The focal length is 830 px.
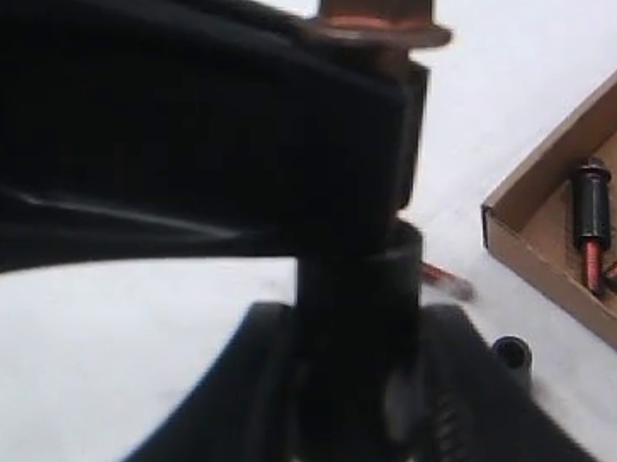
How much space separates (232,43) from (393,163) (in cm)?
2.4

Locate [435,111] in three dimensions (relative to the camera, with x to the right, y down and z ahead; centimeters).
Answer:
(7.4, -6.9, 47.8)

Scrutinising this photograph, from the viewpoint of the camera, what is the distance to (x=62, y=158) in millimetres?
107

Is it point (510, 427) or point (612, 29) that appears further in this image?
point (612, 29)

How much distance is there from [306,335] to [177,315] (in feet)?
1.08

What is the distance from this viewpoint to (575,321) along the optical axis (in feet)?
1.29

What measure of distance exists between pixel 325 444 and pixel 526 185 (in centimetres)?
30.9

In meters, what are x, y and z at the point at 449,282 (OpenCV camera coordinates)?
(0.069, 0.025, 0.410)

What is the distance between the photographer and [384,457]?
0.12 meters

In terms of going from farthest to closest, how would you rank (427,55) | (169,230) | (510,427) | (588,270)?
1. (427,55)
2. (588,270)
3. (169,230)
4. (510,427)

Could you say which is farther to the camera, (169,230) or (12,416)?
(12,416)

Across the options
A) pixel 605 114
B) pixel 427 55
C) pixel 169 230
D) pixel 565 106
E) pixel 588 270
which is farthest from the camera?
pixel 427 55

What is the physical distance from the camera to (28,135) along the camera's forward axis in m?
0.11

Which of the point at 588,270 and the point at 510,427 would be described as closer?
the point at 510,427

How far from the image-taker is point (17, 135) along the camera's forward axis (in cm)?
10.6

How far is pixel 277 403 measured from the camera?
96mm

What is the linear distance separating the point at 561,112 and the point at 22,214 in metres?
0.40

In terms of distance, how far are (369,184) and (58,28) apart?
0.04m

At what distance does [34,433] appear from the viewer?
41.7cm

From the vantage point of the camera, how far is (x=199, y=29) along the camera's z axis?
3.84 inches

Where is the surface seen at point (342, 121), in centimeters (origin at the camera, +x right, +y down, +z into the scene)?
(0.4, -1.3, 9.8)

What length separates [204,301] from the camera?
17.22 inches

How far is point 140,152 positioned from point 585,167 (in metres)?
0.35
